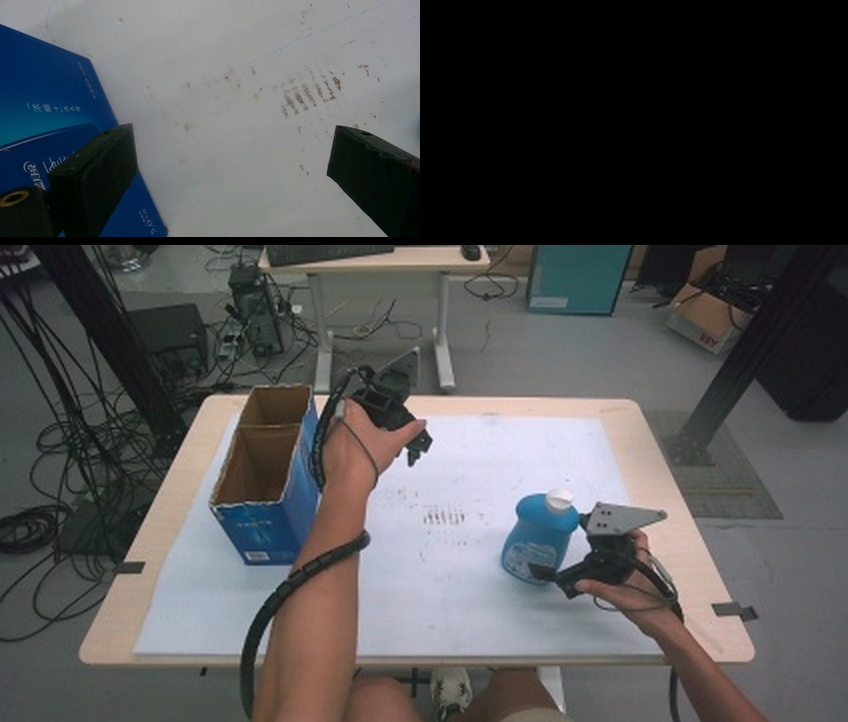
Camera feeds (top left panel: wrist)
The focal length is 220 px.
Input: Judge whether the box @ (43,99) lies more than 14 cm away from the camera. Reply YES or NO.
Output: YES
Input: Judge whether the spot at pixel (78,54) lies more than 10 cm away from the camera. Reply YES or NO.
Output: YES
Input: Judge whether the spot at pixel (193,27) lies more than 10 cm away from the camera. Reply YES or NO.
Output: YES
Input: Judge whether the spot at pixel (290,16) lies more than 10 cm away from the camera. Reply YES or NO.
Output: YES
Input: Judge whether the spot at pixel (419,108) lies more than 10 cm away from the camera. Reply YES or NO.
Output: YES
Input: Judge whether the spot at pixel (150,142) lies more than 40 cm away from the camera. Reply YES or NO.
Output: NO
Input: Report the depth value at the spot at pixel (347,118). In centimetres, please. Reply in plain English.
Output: The range from the camera to the spot at pixel (347,118) is 24.6 cm.
